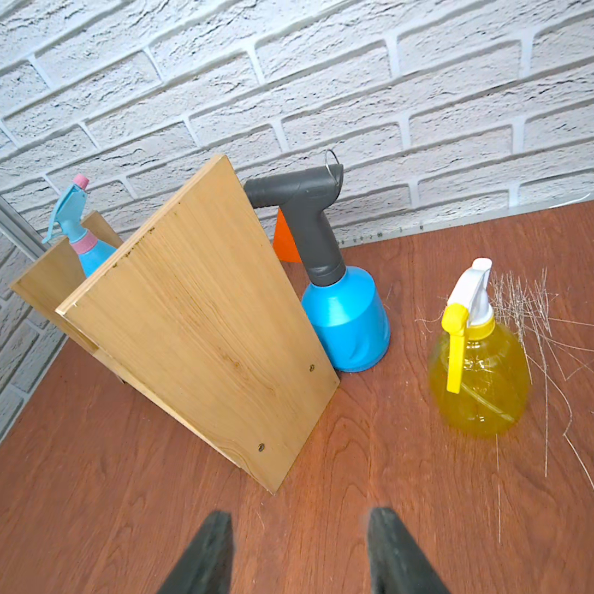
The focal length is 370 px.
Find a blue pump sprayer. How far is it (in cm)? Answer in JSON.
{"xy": [342, 303], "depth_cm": 40.8}
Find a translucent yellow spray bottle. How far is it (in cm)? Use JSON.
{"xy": [476, 374], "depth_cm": 32.2}
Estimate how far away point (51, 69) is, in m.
0.53
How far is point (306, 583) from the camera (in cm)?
35.5
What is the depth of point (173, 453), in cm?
50.6
